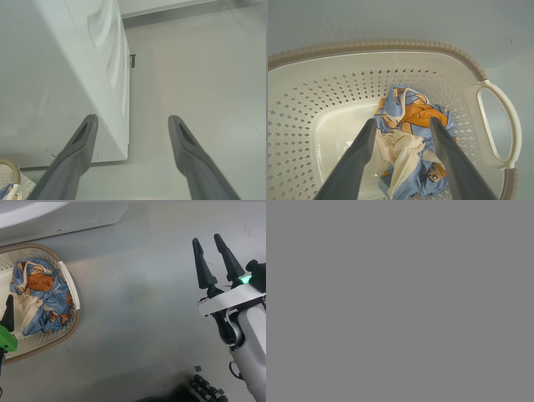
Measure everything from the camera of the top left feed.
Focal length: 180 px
What is the distance between the camera and pixel x=265, y=92 in meters? Tell me briefly. I'd say 0.467 meters.
Depth ordering question: pixel x=200, y=20 in front of pixel x=13, y=187 relative to the camera? Yes or no? no
Which is further off, pixel x=184, y=82 or pixel x=74, y=14? Tell me briefly. Pixel x=184, y=82 sits farther back.
Say the depth of pixel x=27, y=10. [meters] Tell me briefly. Somewhere near 0.144 meters.
Determine whether pixel x=200, y=115 is positioned at a distance of less than 0.3 meters from the camera. Yes or no? no
